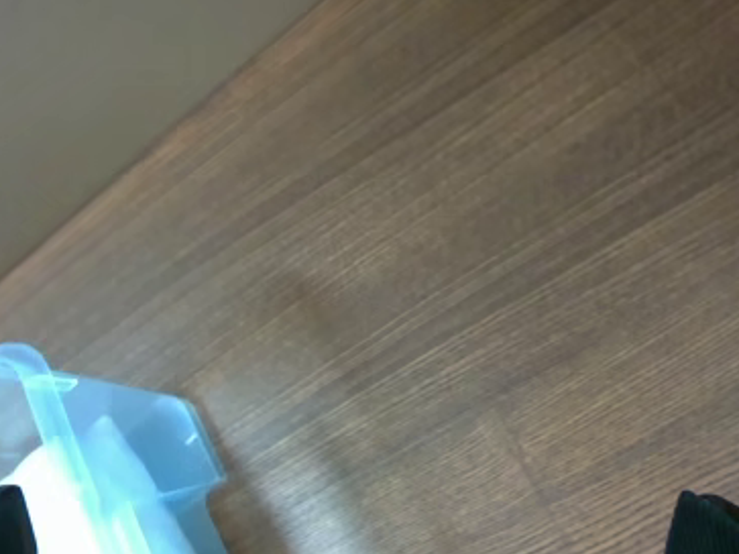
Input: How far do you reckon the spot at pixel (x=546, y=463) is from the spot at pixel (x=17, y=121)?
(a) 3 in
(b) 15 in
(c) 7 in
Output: (b) 15 in
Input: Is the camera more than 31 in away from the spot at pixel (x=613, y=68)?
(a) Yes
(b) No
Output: (b) No
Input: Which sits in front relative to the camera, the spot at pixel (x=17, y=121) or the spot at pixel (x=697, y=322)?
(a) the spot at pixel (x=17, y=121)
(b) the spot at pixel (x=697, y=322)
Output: (b) the spot at pixel (x=697, y=322)
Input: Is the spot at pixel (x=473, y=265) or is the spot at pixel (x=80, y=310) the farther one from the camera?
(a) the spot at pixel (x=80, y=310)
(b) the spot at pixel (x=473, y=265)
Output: (a) the spot at pixel (x=80, y=310)
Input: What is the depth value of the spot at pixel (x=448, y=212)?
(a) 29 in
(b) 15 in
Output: (b) 15 in
